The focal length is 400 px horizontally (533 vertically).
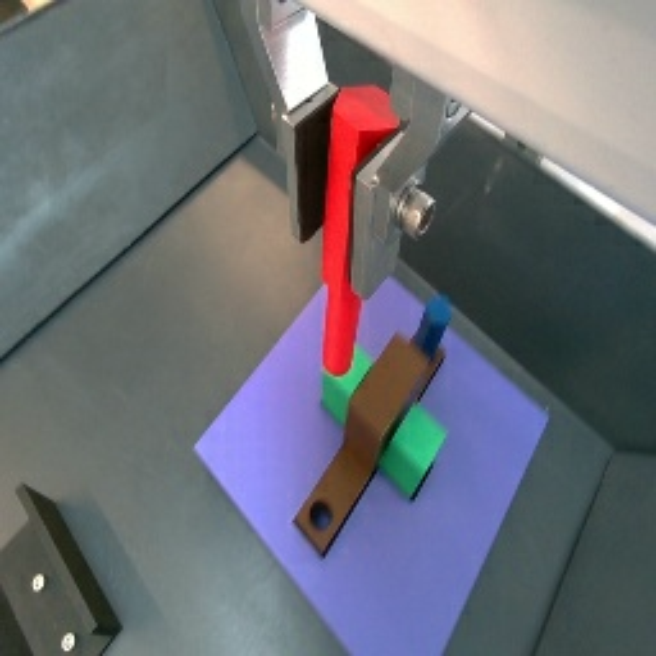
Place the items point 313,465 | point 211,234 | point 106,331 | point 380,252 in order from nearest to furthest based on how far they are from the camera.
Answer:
point 380,252 < point 313,465 < point 106,331 < point 211,234

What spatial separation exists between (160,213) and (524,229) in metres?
0.429

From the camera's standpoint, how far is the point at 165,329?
0.459 metres

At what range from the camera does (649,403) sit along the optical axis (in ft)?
1.191

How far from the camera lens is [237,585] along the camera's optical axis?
1.174 ft

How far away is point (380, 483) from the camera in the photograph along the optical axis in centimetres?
34.3

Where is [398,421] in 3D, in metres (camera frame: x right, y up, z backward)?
(0.058, -0.053, -0.300)

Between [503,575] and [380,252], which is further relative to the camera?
[503,575]

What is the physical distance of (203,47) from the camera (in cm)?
54.0

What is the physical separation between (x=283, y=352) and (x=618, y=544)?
318 mm

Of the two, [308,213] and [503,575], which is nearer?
[308,213]

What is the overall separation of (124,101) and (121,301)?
0.188 meters

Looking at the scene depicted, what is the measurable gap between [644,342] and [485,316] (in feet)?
0.491

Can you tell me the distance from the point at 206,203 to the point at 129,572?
34.1 cm

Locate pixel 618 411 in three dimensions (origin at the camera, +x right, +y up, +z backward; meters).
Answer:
(0.293, -0.062, -0.389)

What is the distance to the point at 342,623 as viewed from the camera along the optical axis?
30.1 cm

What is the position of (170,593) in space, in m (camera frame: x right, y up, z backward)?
(-0.135, -0.178, -0.355)

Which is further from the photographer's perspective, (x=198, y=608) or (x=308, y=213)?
(x=198, y=608)

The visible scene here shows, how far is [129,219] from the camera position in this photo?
1.635ft

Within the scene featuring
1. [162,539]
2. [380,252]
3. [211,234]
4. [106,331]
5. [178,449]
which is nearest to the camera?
[380,252]

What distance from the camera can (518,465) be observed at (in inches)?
13.76

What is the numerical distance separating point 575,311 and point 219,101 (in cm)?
47.9

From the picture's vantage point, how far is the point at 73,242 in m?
0.467
